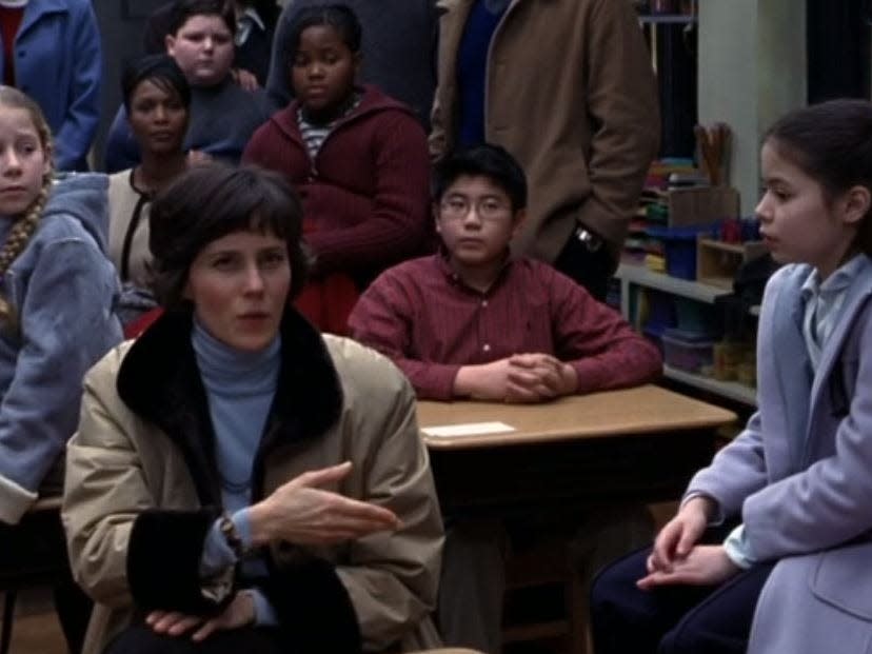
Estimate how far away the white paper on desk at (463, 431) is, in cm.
550.4
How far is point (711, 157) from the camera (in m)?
9.655
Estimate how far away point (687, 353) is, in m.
9.822
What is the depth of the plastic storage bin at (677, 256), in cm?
976.6
